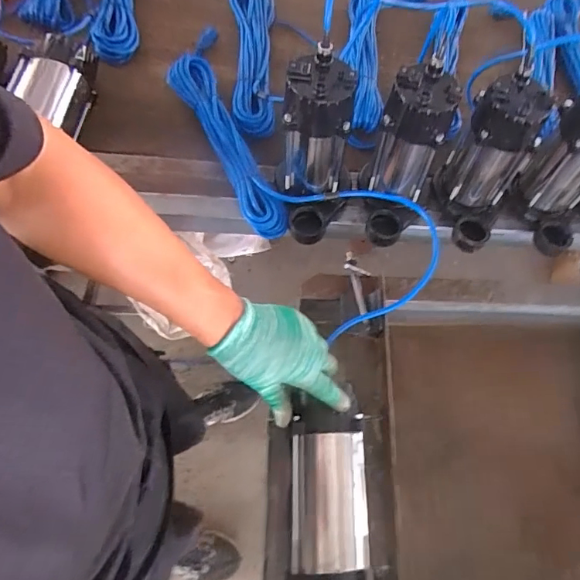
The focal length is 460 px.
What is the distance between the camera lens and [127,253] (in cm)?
43.2

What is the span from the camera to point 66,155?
0.387 metres

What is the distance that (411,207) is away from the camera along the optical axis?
2.257 feet

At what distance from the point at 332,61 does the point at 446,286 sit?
0.368 meters

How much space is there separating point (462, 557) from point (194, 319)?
598 millimetres

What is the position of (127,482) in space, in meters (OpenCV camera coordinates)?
(-0.126, 0.152, 0.404)

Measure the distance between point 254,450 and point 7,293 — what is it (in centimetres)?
112.0

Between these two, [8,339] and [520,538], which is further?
[520,538]

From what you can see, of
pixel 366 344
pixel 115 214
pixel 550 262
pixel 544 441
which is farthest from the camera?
pixel 550 262

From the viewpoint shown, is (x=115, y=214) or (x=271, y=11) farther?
(x=271, y=11)

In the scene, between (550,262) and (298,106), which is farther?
(550,262)

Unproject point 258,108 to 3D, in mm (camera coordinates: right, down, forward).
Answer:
(-48, -305, 756)

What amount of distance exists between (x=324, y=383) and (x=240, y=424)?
36.23 inches

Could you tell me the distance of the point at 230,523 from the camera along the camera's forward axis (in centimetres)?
126.7

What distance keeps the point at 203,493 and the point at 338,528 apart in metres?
0.888

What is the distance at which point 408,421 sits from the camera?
799 millimetres

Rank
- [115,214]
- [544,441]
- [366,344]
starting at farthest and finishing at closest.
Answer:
[544,441] → [366,344] → [115,214]

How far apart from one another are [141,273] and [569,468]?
709 millimetres

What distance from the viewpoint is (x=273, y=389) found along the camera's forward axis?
526 mm

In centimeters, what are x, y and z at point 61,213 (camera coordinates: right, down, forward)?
(-18.2, -6.5, 39.8)

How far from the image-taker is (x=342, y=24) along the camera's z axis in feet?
3.111

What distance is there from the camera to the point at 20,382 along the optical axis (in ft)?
0.916

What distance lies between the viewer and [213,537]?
48.01 inches
